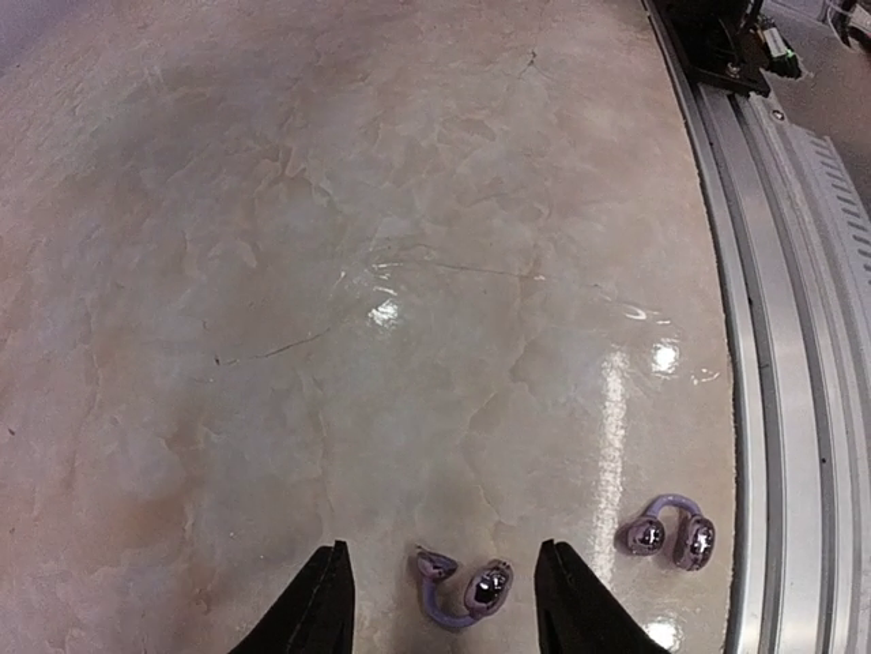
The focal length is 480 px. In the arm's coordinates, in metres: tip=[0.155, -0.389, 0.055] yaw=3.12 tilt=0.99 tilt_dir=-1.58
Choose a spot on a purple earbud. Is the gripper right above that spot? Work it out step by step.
Purple earbud: pixel (485, 596)
Going straight down, the gripper lands at: (445, 571)
Error right in the picture ~ 0.011 m
Error up in the picture ~ -0.008 m
Picture right, in the arm's axes = (cos(yaw), sin(yaw)) = (cos(3.12), sin(3.12)) = (-1.000, 0.022)
Picture up, in the arm's axes = (-sin(yaw), cos(yaw)) = (-0.022, -1.000)
Move = error right * picture right + error up * picture up = 0.011 * (-1.000, 0.022) + (-0.008) * (-0.022, -1.000) = (-0.011, 0.008) m
Target = tip + move = (0.155, -0.389) + (-0.011, 0.008) = (0.144, -0.381) m
Length of the move = sqrt((-0.011)**2 + 0.008**2) = 0.014 m
Lined up (within 0.02 m)? 0.014 < 0.02, so yes
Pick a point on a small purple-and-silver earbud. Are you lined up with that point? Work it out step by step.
Small purple-and-silver earbud: pixel (645, 532)
Going straight down, the gripper lands at: (445, 571)
Error right in the picture ~ 0.063 m
Error up in the picture ~ 0.007 m
Picture right, in the arm's axes = (cos(yaw), sin(yaw)) = (cos(3.12), sin(3.12)) = (-1.000, 0.022)
Picture up, in the arm's axes = (-sin(yaw), cos(yaw)) = (-0.022, -1.000)
Move = error right * picture right + error up * picture up = 0.063 * (-1.000, 0.022) + 0.007 * (-0.022, -1.000) = (-0.063, -0.006) m
Target = tip + move = (0.155, -0.389) + (-0.063, -0.006) = (0.092, -0.395) m
Length of the move = sqrt((-0.063)**2 + (-0.006)**2) = 0.063 m
Lined up (within 0.02 m)? 0.063 >= 0.02, so no
